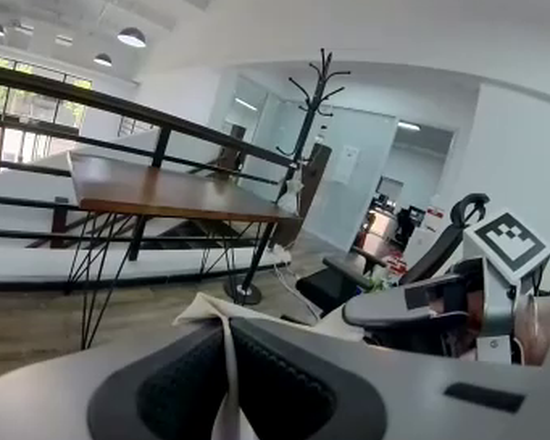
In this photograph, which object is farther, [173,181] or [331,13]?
[331,13]

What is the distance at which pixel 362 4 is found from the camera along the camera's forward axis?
80.16 inches

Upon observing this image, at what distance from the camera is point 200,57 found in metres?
3.630

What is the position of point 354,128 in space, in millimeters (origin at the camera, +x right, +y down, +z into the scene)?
(1423, -1583, 4125)

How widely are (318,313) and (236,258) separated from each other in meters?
0.765

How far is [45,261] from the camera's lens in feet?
2.961

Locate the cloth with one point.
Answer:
(231, 437)

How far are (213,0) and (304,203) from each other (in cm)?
423.8

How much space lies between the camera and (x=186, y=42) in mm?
3879

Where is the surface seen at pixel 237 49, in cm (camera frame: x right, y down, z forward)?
(-46.1, -253.7, 310.2)

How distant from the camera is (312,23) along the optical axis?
7.892 ft

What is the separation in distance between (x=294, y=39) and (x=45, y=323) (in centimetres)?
346.7

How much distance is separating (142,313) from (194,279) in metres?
0.487

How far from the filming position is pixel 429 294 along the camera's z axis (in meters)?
0.193

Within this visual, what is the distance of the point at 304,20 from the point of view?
2462mm

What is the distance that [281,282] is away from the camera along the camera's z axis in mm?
2057

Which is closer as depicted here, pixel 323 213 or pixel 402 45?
pixel 402 45

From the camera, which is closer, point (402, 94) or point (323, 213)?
point (402, 94)
